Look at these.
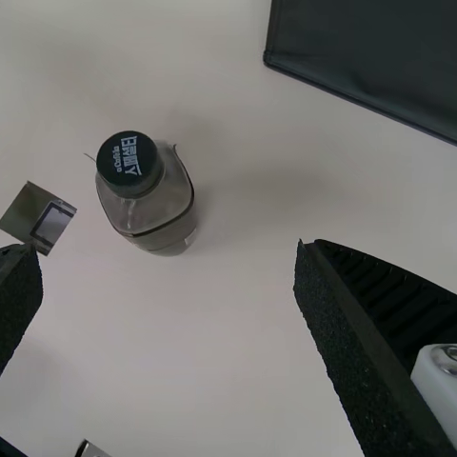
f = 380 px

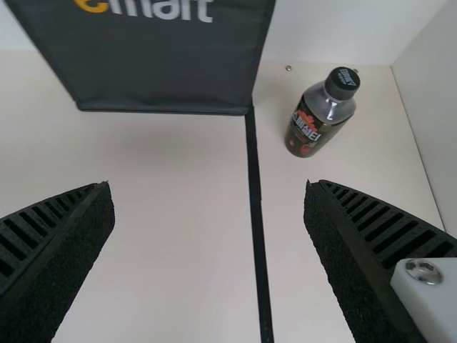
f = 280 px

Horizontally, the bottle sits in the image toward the right.
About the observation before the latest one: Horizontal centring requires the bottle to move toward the right.
